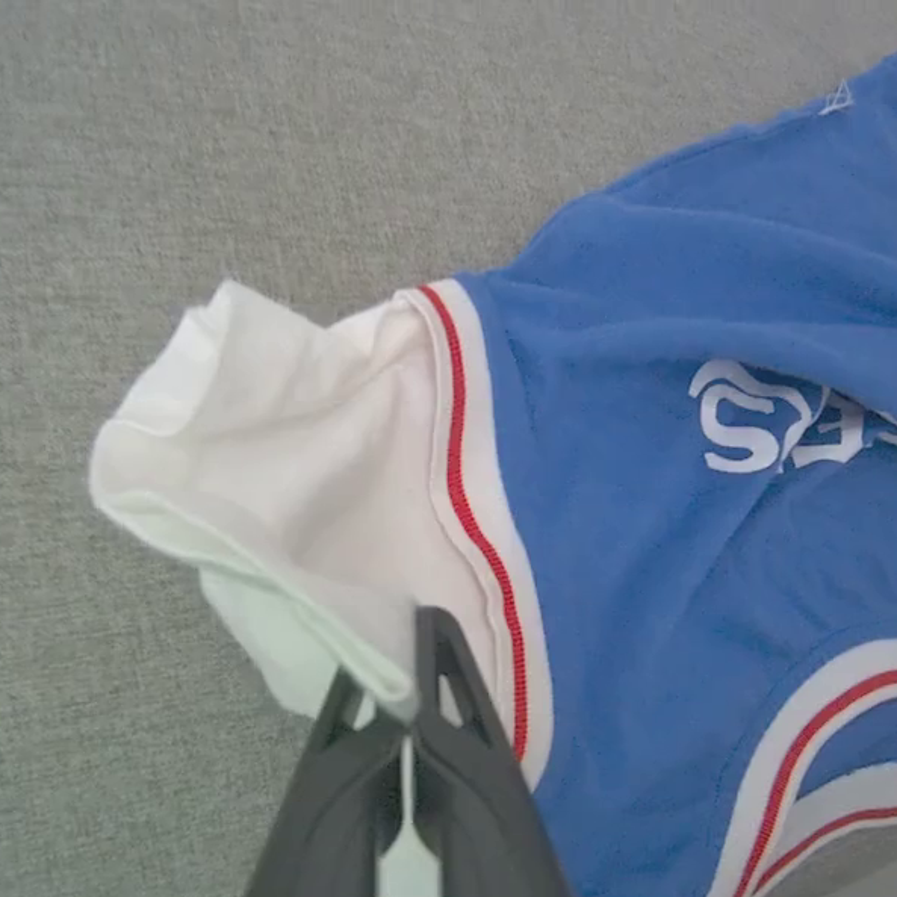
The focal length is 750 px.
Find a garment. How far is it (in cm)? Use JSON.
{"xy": [796, 496], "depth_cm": 23.3}
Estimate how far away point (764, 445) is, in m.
0.22
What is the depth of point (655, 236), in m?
0.21
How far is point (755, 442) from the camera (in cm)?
22.1
